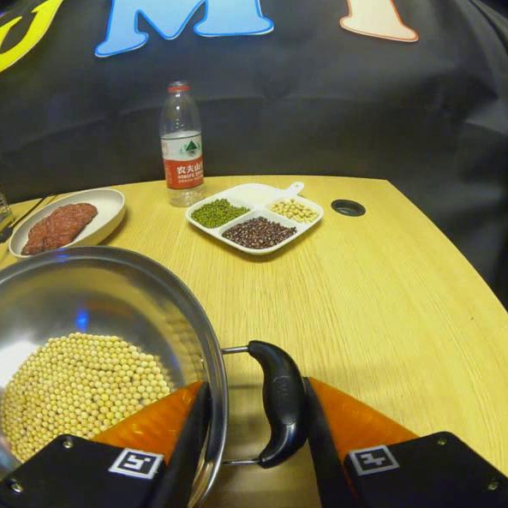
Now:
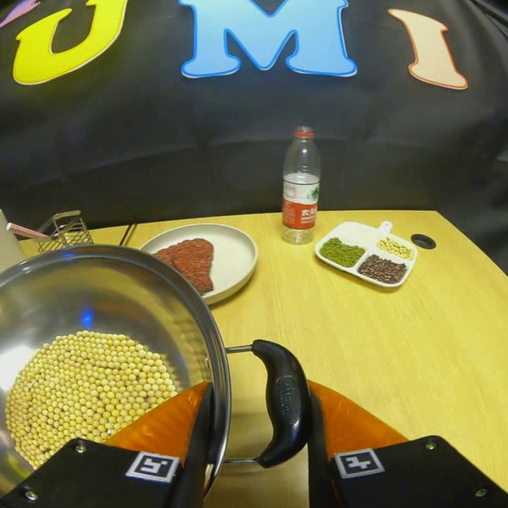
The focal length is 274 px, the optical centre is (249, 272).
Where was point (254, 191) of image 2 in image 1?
[159, 157]
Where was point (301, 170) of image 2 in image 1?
[175, 125]
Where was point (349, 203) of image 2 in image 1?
[267, 167]
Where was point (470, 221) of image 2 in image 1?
[434, 195]
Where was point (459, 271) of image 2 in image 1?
[386, 245]
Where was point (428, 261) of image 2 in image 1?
[343, 230]
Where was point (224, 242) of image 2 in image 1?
[107, 206]
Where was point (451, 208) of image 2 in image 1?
[409, 179]
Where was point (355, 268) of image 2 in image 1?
[220, 229]
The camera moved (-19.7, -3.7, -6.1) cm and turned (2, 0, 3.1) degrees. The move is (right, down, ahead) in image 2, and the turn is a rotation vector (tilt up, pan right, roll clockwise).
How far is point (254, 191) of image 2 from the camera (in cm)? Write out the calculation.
In image 1: (159, 157)
Lens distortion: too large to triangulate
Estimated depth ≈ 54.2 cm
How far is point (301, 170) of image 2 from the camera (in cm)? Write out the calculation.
In image 1: (175, 125)
Lens distortion: too large to triangulate
Estimated depth ≈ 39.9 cm
